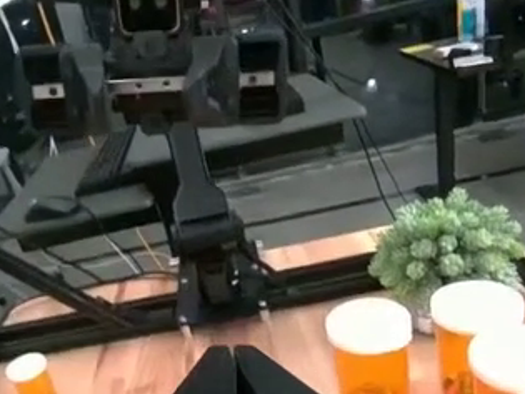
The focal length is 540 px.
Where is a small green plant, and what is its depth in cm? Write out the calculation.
Pixel: (452, 239)
Edge pixels: (370, 266), (520, 228)
Span in the image = sqrt((520 - 370)**2 + (266 - 228)**2) = 155 px
Physical span ~ 15.6 cm
Distance from the camera = focal length * physical span / span in the image = 540 * 15.6 / 155 = 54.3 cm
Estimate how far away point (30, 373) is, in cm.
61.3
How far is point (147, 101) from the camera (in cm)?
37.5
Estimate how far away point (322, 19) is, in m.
3.340
